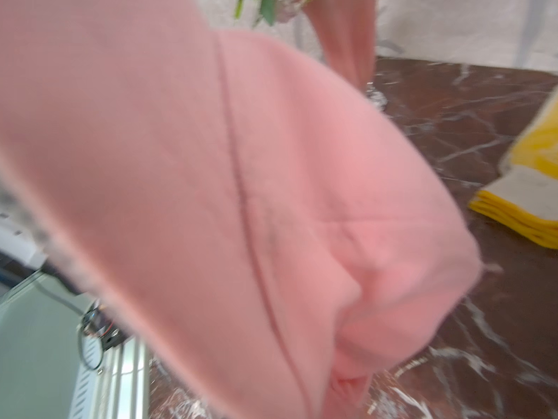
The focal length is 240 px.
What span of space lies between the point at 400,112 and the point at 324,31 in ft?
0.635

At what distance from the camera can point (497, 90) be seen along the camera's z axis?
393mm

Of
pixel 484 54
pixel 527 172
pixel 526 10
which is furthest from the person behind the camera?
pixel 484 54

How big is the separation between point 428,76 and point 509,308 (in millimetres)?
432

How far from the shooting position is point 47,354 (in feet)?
1.420

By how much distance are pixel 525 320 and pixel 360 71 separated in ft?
1.284

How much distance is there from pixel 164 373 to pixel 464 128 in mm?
539

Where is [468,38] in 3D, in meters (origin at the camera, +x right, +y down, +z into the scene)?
(0.355, -0.299, 0.471)

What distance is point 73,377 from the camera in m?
0.371

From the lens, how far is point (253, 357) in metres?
0.069

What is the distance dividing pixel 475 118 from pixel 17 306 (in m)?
1.094

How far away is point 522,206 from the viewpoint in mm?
252

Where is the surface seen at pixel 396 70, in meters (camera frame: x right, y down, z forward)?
(0.262, -0.290, 0.553)

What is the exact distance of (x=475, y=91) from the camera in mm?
410

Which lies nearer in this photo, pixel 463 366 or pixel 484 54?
pixel 463 366

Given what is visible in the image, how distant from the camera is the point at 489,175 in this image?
1.018ft

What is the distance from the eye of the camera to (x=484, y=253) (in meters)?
0.259

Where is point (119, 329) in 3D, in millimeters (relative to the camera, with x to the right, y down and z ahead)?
(-265, 186, 379)

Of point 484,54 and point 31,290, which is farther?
point 31,290

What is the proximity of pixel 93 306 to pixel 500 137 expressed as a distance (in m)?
0.742

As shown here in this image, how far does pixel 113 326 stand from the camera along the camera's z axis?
391 millimetres

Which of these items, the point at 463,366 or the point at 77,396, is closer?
the point at 463,366

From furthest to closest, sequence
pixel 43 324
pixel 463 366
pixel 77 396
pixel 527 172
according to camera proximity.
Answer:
1. pixel 43 324
2. pixel 77 396
3. pixel 527 172
4. pixel 463 366
